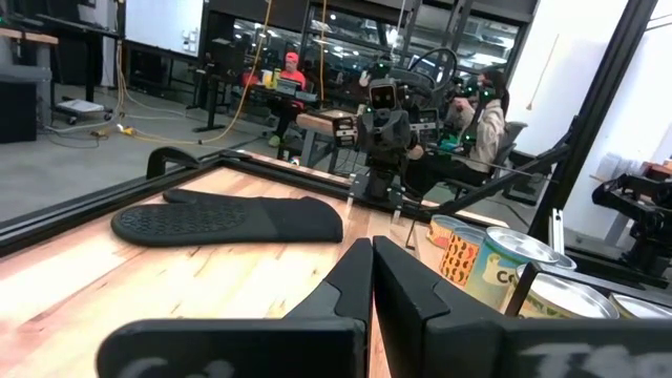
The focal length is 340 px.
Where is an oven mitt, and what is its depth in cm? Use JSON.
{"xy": [208, 218], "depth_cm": 50.2}
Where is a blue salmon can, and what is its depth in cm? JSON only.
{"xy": [509, 248], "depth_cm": 30.8}
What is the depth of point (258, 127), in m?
4.410
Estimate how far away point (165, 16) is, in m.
2.813
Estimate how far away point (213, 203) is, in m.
0.556
